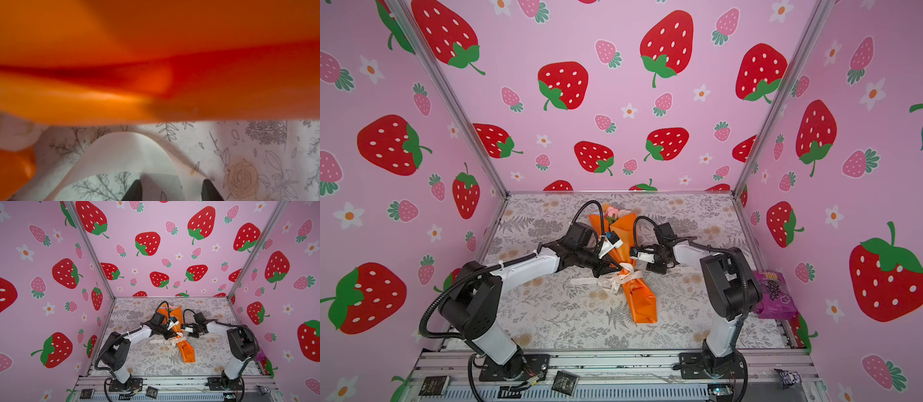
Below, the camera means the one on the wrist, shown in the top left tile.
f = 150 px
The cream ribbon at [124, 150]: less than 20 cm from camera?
yes
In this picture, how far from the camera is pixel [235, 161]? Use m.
0.11 m
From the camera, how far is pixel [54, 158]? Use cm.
9 cm
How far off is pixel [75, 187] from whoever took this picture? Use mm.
95 mm
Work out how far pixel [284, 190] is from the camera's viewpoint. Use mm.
110 mm
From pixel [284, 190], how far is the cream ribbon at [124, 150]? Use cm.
13 cm
